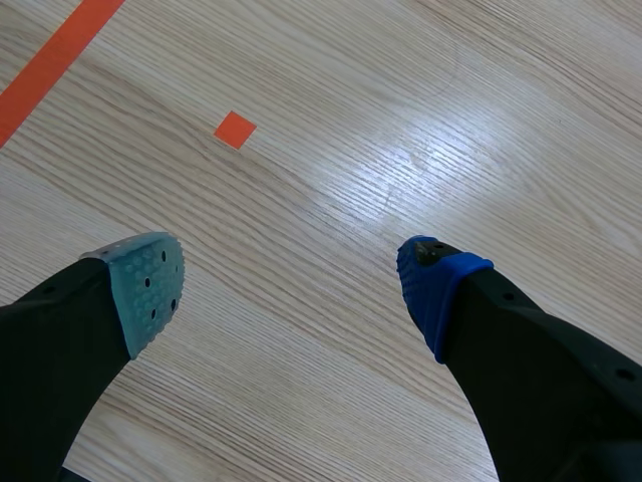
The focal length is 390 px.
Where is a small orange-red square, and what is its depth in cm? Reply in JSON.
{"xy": [235, 130], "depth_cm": 25.4}
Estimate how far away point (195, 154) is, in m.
0.247
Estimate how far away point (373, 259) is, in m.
0.255
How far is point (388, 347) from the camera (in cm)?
24.8
